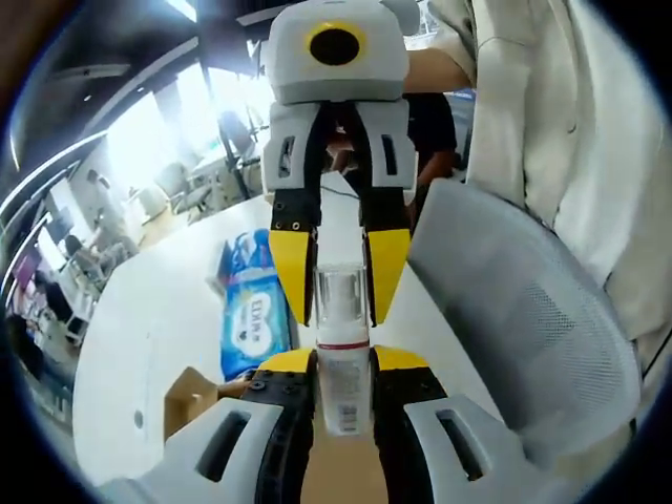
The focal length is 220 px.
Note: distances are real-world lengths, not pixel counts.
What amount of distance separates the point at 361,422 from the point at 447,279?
0.920 feet

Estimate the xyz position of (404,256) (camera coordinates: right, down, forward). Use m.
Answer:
(0.029, 0.003, 0.102)

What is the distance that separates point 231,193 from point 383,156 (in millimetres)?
2814

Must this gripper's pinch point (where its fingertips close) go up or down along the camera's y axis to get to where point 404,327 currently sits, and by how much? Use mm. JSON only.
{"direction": "down", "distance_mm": 59}

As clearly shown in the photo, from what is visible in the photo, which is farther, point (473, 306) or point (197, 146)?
point (197, 146)

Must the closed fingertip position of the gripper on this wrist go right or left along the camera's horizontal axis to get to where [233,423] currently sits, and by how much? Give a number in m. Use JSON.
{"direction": "left", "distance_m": 0.031}

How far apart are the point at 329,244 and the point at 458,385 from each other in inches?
13.85

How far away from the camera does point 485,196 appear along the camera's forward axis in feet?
0.816

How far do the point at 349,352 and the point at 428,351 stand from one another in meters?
0.204

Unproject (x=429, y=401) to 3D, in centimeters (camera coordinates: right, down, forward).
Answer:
(2.7, 4.8, 5.5)

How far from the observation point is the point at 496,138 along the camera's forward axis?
8.21 inches

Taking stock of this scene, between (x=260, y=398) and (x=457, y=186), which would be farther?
(x=457, y=186)

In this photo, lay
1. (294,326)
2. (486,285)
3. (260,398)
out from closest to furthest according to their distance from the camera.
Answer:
1. (260,398)
2. (486,285)
3. (294,326)

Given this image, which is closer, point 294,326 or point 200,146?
point 294,326

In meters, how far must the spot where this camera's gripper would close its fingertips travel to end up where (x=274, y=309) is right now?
0.219

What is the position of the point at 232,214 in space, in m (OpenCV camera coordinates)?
(-0.371, -0.117, 0.667)

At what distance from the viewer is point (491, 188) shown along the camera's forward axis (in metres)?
0.245

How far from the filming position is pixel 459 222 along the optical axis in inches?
11.40

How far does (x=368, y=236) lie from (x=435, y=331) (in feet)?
0.784

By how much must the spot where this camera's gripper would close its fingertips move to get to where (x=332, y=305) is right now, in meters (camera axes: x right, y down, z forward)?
(-0.004, -0.021, -0.009)

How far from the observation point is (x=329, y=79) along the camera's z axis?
8.7cm

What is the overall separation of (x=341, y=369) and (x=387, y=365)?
0.029 m

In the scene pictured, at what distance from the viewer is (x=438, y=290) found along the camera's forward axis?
341 millimetres

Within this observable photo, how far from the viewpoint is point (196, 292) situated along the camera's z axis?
42.0 centimetres

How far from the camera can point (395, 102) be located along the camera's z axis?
10.6cm

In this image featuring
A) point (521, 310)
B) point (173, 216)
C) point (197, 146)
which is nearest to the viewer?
point (521, 310)

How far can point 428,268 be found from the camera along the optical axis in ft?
1.163
